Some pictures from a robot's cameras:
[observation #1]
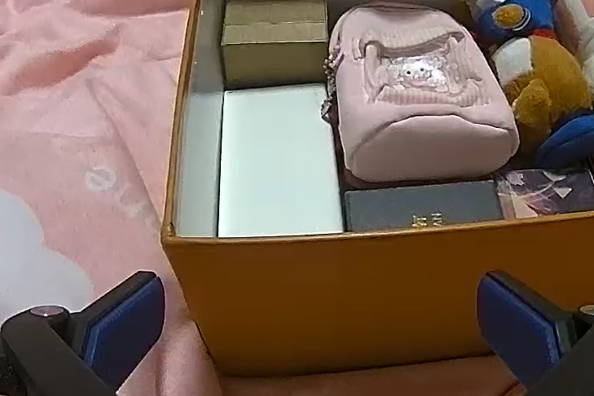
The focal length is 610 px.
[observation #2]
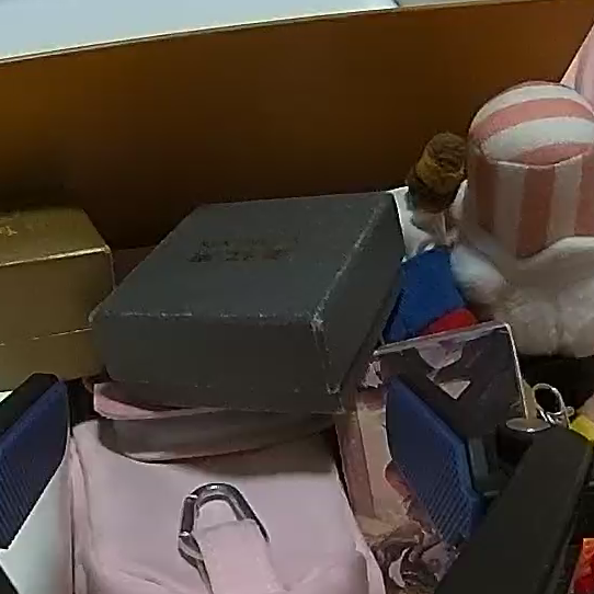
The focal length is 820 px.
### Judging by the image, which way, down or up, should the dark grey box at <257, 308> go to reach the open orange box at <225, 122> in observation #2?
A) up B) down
A)

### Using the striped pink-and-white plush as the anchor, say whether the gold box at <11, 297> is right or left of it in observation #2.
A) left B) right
A)

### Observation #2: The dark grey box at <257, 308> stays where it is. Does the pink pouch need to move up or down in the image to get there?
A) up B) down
A)

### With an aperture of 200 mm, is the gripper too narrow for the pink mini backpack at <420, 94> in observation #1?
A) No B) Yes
A)

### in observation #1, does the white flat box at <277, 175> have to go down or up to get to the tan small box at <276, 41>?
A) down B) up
B)

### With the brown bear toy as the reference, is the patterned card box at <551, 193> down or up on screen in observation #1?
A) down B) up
A)

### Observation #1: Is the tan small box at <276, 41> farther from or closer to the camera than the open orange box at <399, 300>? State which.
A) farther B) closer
A)

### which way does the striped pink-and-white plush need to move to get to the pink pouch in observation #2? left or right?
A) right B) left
B)

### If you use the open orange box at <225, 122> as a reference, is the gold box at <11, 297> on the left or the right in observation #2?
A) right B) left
B)

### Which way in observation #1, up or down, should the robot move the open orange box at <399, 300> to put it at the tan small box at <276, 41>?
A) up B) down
A)

